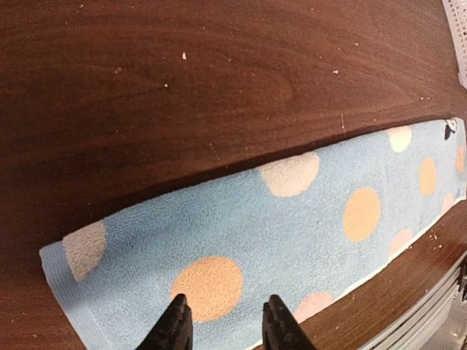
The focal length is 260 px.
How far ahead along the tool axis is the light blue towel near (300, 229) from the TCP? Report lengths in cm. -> Close to 7.5 cm.
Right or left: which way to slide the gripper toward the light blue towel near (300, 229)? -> Right, judging by the image.
